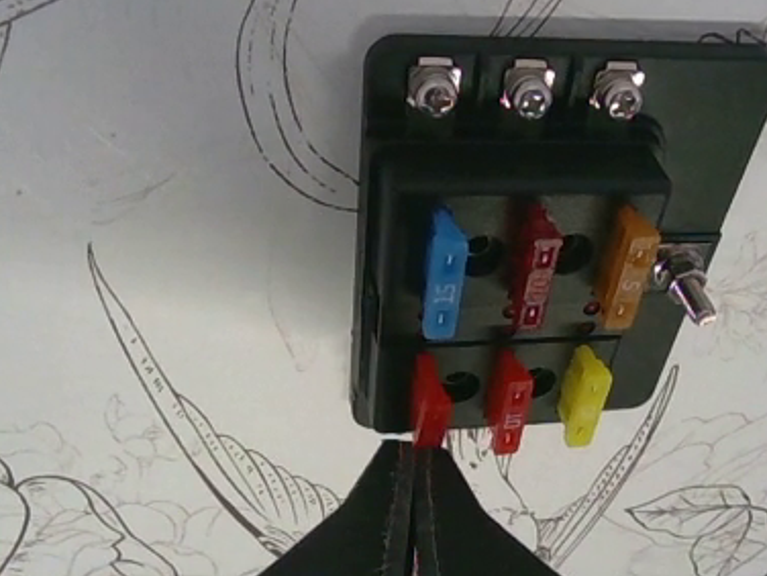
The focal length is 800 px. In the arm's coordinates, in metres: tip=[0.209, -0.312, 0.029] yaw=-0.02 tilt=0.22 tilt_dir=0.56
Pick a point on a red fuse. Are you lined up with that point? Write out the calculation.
Red fuse: pixel (510, 385)
Where the gripper would land: (379, 407)
Gap right in the image: about 0.022 m
Gap up in the image: about 0.015 m
Image right, in the arm's axes = (cos(yaw), sin(yaw)) = (cos(-0.02), sin(-0.02)) = (1.000, -0.020)
Image up, in the arm's axes = (-sin(yaw), cos(yaw)) = (0.020, 1.000)
Move = gap right * image right + gap up * image up = 0.022 * (1.000, -0.020) + 0.015 * (0.020, 1.000) = (0.022, 0.015) m
Target = tip + move = (0.209, -0.312) + (0.022, 0.015) = (0.231, -0.297) m
Distance to move = sqrt(0.022^2 + 0.015^2) = 0.027 m
Lined up (within 0.02 m)? 0.027 >= 0.02, so no
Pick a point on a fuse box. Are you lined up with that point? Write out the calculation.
Fuse box: pixel (551, 180)
Where the gripper would land: (379, 407)
Gap right in the image: about 0.028 m
Gap up in the image: about 0.052 m
Image right, in the arm's axes = (cos(yaw), sin(yaw)) = (cos(-0.02), sin(-0.02)) = (1.000, -0.020)
Image up, in the arm's axes = (-sin(yaw), cos(yaw)) = (0.020, 1.000)
Move = gap right * image right + gap up * image up = 0.028 * (1.000, -0.020) + 0.052 * (0.020, 1.000) = (0.029, 0.051) m
Target = tip + move = (0.209, -0.312) + (0.029, 0.051) = (0.238, -0.261) m
Distance to move = sqrt(0.029^2 + 0.051^2) = 0.059 m
Lined up (within 0.02 m)? 0.059 >= 0.02, so no
